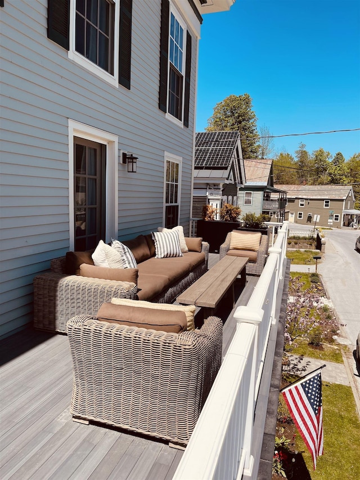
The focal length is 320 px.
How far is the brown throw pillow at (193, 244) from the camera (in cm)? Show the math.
Edges: (185, 241), (202, 241)
Actual size ≈ 31.2 cm
Size in pixels = 202 − 185 = 17 px
Depth = focal length × actual size / size in pixels = 320 × 31.2 / 17 = 587.3 cm
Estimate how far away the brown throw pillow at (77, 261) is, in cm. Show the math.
Edges: (64, 263), (93, 263)
Actual size ≈ 31.2 cm
Size in pixels = 93 − 64 = 29 px
Depth = focal length × actual size / size in pixels = 320 × 31.2 / 29 = 344.3 cm
